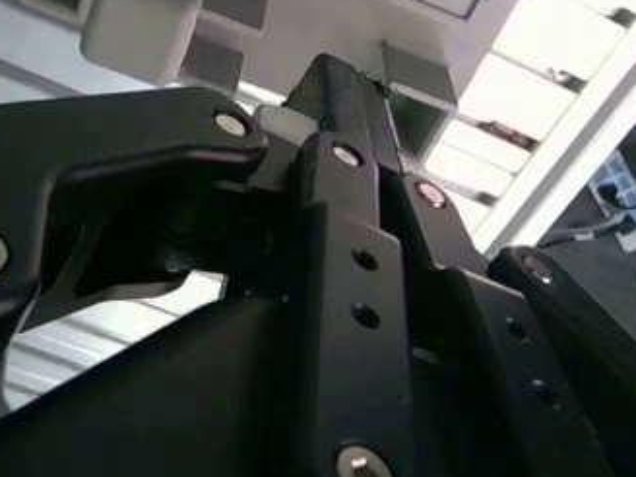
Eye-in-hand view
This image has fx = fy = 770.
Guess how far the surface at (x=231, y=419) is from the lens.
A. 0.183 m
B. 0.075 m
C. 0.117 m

B

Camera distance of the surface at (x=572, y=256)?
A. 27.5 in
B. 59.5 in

B

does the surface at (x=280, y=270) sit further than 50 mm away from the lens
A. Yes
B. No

A

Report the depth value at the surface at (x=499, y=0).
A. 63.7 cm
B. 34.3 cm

B

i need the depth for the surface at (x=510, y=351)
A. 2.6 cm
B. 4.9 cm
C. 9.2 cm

C

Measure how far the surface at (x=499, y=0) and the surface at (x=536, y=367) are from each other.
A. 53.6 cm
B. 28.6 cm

B

